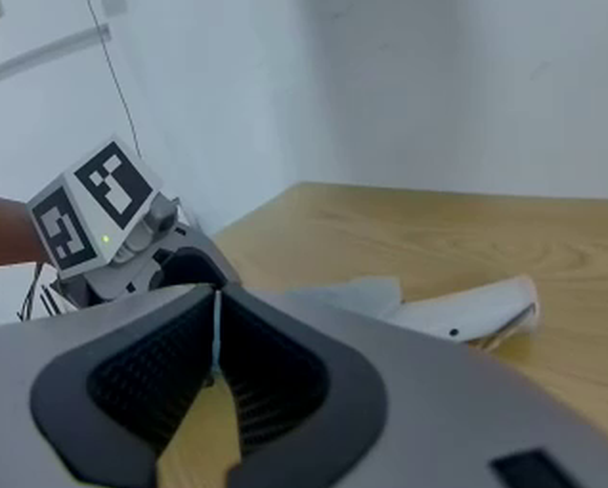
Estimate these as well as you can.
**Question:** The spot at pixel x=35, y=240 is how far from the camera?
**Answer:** 19.1 cm.

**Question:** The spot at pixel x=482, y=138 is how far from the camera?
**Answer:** 29.4 cm.

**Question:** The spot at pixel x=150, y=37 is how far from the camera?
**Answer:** 63.2 cm.

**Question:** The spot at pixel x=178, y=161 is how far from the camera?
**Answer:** 96.9 cm.

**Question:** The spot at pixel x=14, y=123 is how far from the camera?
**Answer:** 65.4 cm.

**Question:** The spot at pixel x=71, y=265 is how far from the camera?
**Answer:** 16.3 cm.

